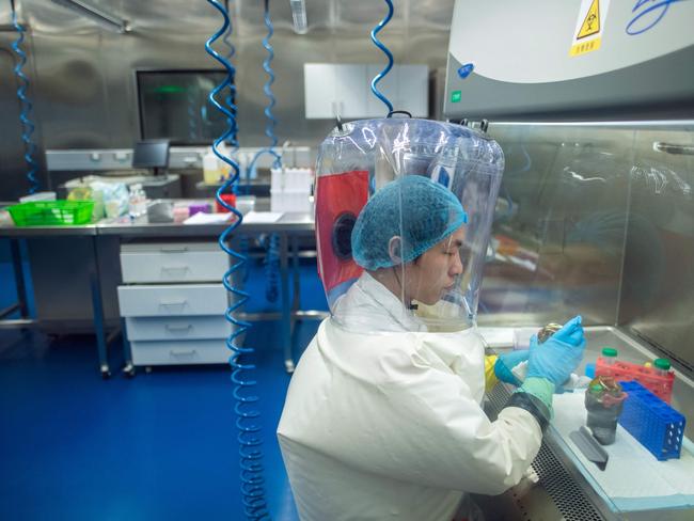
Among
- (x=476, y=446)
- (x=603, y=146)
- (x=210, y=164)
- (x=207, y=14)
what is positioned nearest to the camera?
(x=476, y=446)

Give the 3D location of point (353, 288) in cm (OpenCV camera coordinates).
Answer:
(1, 5, 97)

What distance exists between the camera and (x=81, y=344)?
342 cm

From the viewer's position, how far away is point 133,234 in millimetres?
2770

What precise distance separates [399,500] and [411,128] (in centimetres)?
69

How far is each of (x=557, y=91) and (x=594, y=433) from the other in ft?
1.97

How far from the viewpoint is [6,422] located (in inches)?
99.5

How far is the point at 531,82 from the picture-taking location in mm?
795

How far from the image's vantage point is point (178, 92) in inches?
222

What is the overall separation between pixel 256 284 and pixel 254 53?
8.36 feet

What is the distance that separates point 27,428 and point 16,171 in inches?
167

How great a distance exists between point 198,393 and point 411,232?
224 centimetres

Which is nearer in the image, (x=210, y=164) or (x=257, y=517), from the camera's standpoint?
(x=257, y=517)

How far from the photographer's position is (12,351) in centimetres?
331

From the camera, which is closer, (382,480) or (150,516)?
(382,480)

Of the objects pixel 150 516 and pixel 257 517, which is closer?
pixel 257 517

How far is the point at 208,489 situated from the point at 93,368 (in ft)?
4.68

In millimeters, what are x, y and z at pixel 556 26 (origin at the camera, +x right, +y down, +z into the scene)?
(303, -338, 742)

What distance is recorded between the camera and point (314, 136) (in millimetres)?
5730

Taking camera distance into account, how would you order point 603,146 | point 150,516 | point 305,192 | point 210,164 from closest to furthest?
point 603,146, point 150,516, point 305,192, point 210,164

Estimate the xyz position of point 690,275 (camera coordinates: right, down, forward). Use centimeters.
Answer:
(74, 3, 110)

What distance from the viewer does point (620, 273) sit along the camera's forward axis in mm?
1376

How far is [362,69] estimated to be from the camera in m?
5.26
